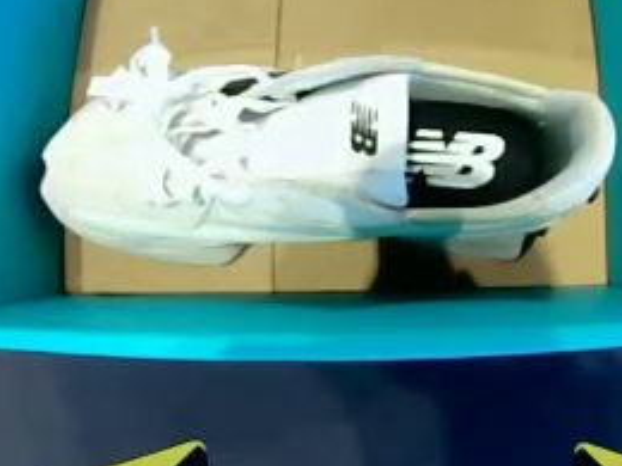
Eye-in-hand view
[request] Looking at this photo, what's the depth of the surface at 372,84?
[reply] I'd say 18.9 cm.
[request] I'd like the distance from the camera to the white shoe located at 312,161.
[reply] That's 19.4 cm.
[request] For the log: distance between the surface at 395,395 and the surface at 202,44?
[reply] Approximately 25.3 cm.
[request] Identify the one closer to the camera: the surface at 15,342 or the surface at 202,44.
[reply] The surface at 15,342 is closest.
